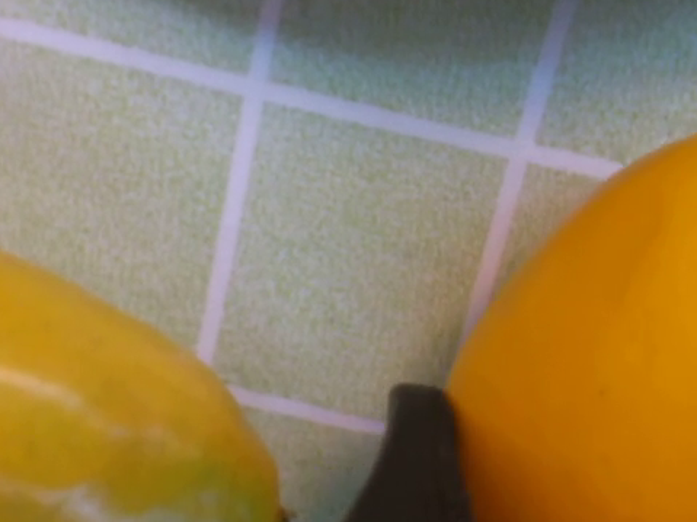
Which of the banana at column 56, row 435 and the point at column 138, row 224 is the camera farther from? point at column 138, row 224
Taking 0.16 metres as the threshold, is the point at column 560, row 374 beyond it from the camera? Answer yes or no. No.
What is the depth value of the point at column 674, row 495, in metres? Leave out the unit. 0.080
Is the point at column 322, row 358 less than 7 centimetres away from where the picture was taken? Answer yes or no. No.
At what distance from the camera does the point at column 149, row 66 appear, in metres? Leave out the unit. 0.132
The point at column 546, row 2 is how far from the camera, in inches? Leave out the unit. 4.9
